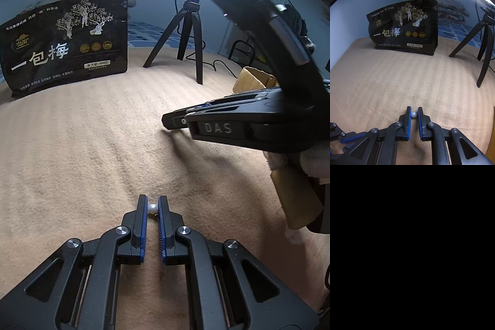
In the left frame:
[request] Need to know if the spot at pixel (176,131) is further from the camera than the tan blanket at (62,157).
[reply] yes
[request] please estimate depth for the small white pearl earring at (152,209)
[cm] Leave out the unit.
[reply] 11.9
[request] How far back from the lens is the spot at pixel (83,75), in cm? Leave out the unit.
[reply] 21.0
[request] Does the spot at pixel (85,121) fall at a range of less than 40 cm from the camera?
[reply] yes
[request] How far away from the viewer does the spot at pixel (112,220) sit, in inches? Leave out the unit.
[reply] 4.4
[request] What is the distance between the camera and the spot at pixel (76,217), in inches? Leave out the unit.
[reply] 4.2
